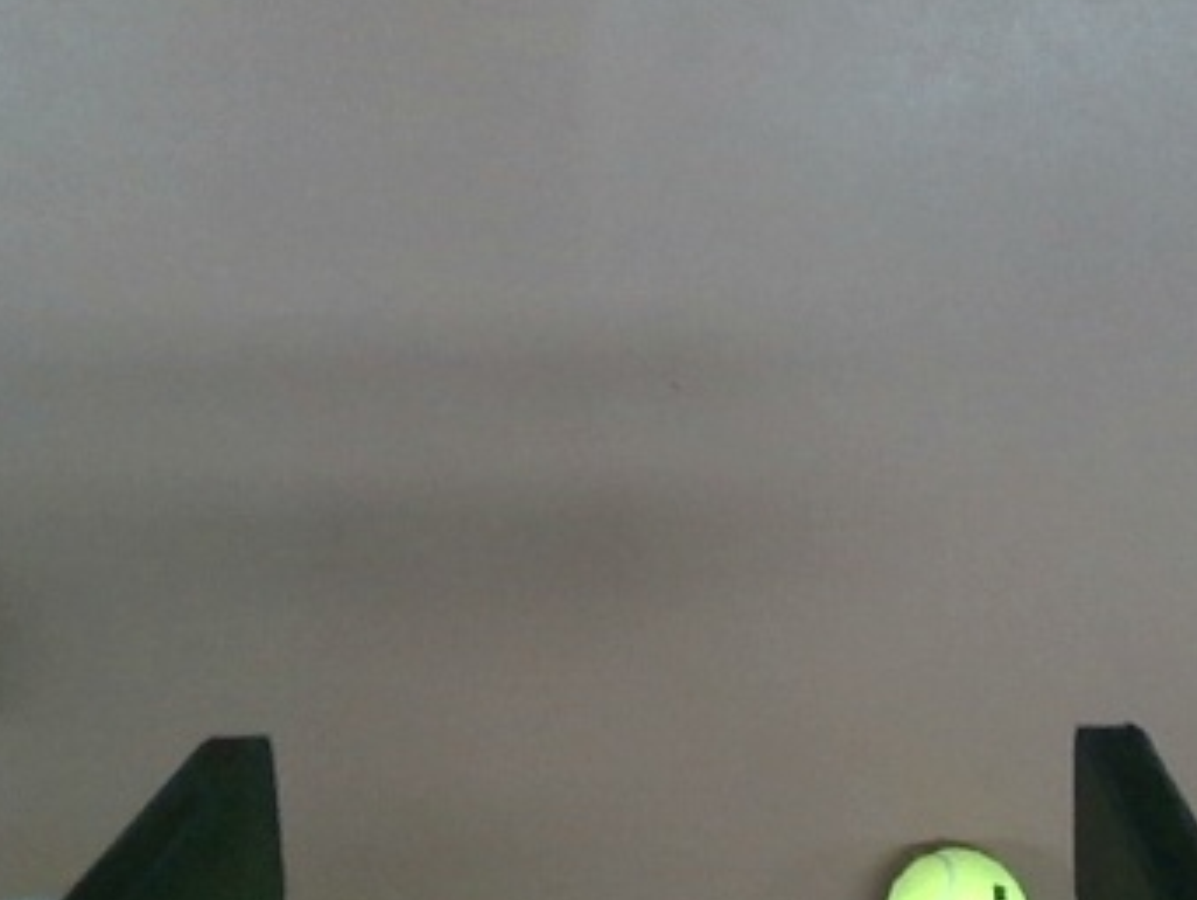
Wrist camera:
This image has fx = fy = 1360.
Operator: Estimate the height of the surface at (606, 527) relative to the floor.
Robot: 0.0 inches
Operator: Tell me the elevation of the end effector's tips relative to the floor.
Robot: 18.7 inches
